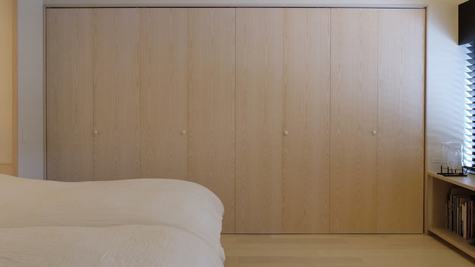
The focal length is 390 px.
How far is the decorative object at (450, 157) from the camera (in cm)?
329.4
